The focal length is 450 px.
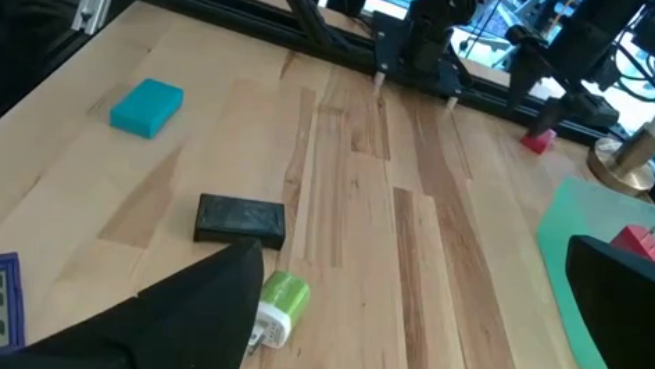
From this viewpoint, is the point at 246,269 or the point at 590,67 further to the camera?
the point at 590,67

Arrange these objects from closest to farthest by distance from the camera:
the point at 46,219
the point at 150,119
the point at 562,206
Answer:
the point at 46,219 < the point at 150,119 < the point at 562,206

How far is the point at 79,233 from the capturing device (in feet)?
1.01

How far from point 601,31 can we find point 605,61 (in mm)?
53

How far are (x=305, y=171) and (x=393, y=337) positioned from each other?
172 millimetres

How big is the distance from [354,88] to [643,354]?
510 millimetres

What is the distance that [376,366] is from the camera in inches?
11.55

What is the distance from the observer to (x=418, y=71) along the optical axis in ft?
1.95

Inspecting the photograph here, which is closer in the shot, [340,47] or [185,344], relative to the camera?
[185,344]

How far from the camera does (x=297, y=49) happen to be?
0.58 metres

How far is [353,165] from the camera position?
44.5cm

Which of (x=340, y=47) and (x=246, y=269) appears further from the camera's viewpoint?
(x=340, y=47)

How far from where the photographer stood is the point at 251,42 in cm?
56.9

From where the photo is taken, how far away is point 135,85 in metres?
0.44

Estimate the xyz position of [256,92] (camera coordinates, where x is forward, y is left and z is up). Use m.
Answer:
(0.489, 0.074, 0.099)

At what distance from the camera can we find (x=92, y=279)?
28.7 centimetres

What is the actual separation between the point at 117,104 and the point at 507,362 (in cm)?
36.8

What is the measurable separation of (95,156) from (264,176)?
0.416 ft

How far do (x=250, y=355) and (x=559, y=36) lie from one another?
1.543 ft

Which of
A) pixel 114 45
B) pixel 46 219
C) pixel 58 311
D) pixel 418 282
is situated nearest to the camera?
pixel 58 311

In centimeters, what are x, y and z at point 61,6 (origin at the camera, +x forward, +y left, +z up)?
(83.3, 46.0, 31.2)

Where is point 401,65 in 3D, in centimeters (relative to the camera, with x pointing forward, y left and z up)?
(59.5, -10.1, 16.0)

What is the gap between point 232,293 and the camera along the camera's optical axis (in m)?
0.09
